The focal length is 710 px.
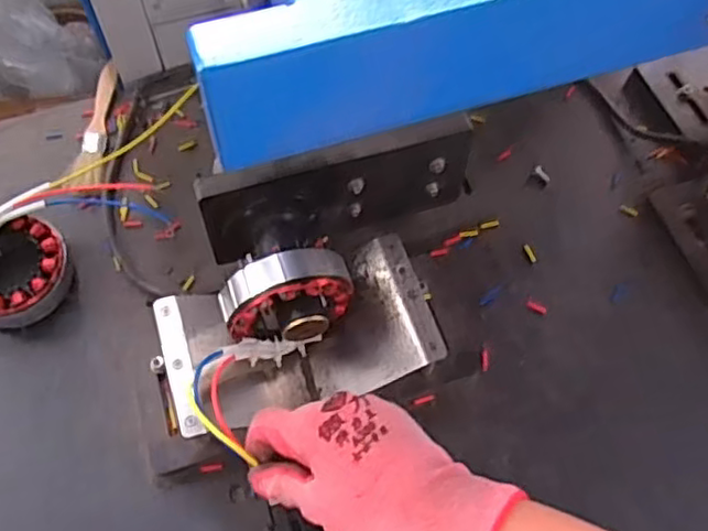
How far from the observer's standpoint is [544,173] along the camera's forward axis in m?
0.62

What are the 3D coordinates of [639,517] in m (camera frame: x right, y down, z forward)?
(0.189, 0.167, 0.490)

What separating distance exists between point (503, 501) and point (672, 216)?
342mm

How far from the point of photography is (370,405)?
0.38 metres

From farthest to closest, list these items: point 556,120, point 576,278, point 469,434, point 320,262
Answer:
1. point 556,120
2. point 576,278
3. point 469,434
4. point 320,262

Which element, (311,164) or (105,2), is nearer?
(311,164)

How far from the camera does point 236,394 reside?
48.6 cm

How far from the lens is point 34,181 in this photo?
60.8 cm

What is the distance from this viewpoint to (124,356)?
1.737ft

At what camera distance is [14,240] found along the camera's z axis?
570 millimetres

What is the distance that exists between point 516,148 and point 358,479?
0.38 meters

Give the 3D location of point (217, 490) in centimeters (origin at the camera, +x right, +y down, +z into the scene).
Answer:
(-9.5, 15.7, 49.4)

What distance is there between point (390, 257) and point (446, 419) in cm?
12.6

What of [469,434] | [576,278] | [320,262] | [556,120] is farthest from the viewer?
[556,120]

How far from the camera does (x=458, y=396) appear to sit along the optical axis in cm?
53.5

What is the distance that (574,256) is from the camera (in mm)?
591

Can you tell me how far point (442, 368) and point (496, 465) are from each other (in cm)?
7.6

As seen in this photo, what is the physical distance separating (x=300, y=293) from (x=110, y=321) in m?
0.19

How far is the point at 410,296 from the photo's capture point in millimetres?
496

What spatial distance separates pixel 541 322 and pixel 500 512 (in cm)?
25.3

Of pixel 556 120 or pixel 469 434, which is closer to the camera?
pixel 469 434

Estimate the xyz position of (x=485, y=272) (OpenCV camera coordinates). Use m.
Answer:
(0.103, 0.006, 0.572)
